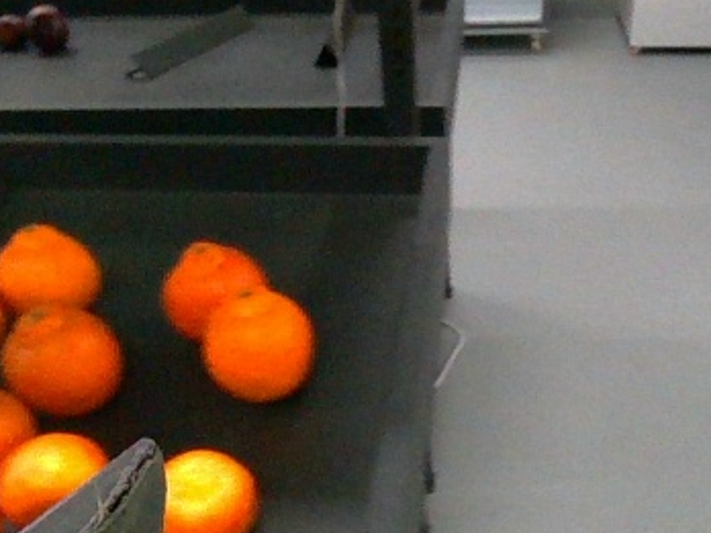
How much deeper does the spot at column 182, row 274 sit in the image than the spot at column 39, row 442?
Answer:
Roughly 5.8 inches
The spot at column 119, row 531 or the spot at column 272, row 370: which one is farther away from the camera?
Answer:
The spot at column 272, row 370
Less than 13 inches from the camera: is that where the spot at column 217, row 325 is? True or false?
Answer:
False
